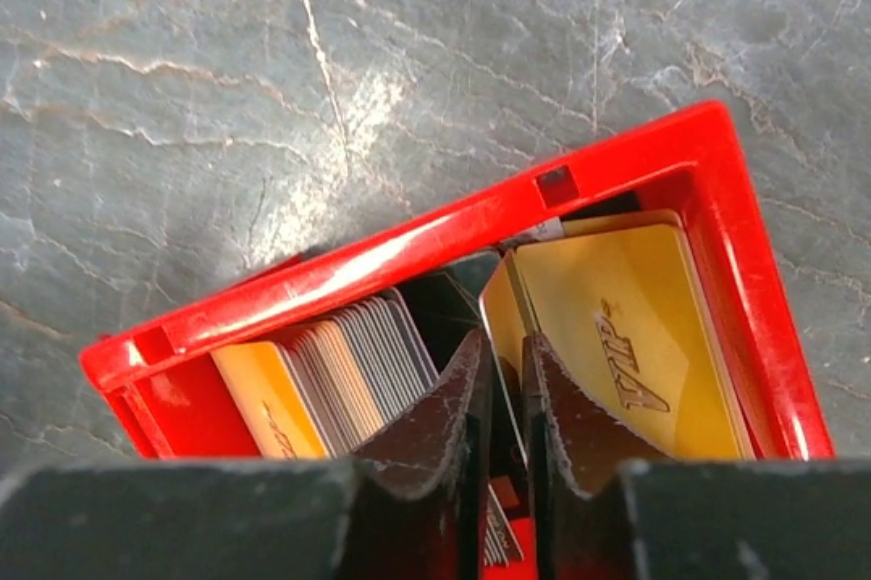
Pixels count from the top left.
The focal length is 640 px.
Which way should the yellow card located at (619, 309) slide to get closer to the centre of the photo, left or right?
Left
From the middle of the image, which direction, right or left, should a sideways sweep go so that it reaches the border having never met the yellow card located at (619, 309)?
Left
